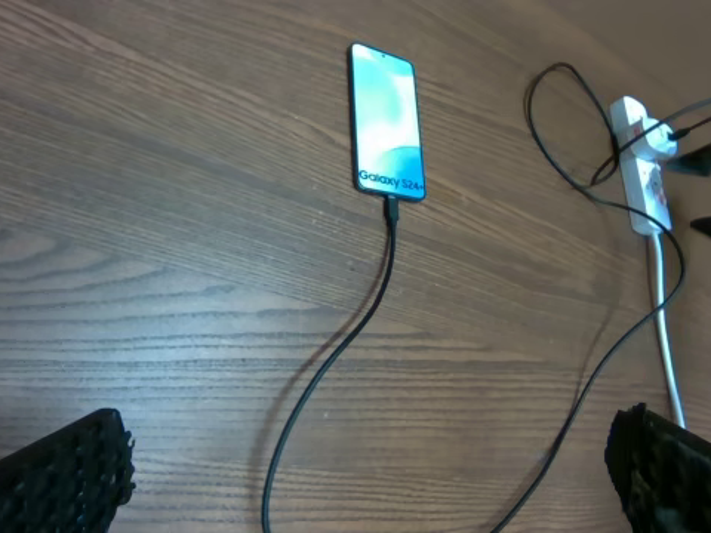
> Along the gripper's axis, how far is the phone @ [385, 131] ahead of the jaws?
Roughly 397mm
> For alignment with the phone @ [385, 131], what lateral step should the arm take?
25mm right
